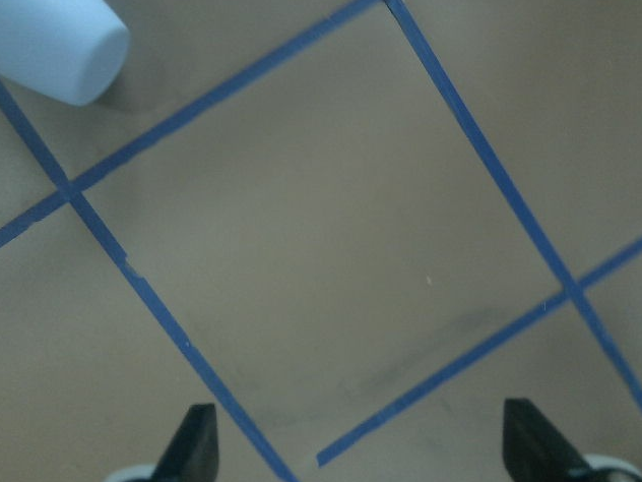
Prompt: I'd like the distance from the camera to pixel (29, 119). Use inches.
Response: Approximately 11.6 inches.

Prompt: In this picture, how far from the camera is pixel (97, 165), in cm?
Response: Approximately 30.0 centimeters.

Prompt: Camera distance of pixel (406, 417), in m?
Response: Approximately 0.330 meters.

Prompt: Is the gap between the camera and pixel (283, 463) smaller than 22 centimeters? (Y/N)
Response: N.

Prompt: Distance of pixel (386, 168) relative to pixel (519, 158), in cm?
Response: Approximately 9.2 centimeters.

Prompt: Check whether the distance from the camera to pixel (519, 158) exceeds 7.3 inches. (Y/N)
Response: Y.

